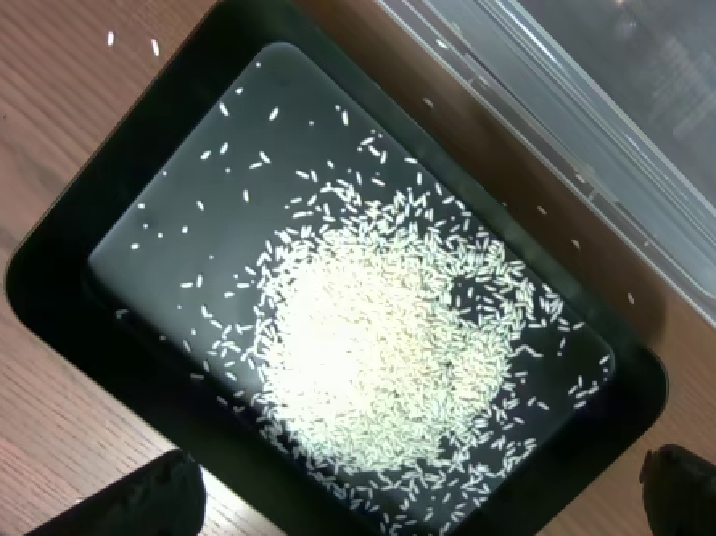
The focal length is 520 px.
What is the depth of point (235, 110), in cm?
25.6
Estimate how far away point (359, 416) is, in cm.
28.7
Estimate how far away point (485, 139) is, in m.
0.263
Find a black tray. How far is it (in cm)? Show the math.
Location: (63, 305)
Endpoints: (119, 126), (538, 528)
Size in pixels = √((538 − 119)² + (528 − 126)²) = 581 px
Physical size ≈ 27.9 cm
Distance = focal length × physical size / size in pixels = 520 × 27.9 / 581 = 25.0 cm
